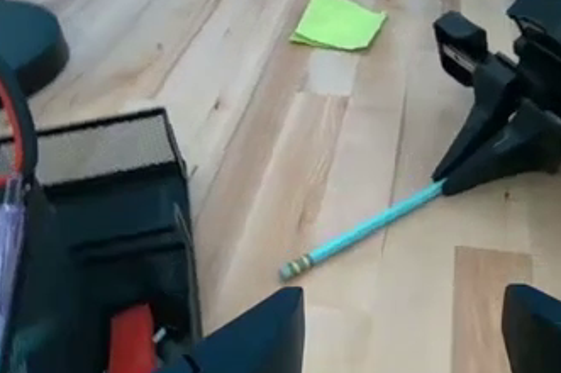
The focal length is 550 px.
Operator: With left and right reversed by mistake, which of the small red block at (x=129, y=341) or the pen at (x=0, y=267) would be picked as 'the one on the left'? Answer in JSON.
Robot: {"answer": "the small red block"}
Operator: If the arm picks up objects in order from the right of the image to the left, which does it grab first, the small red block at (x=129, y=341) or the pen at (x=0, y=267)? Answer in JSON.
Robot: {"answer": "the small red block"}
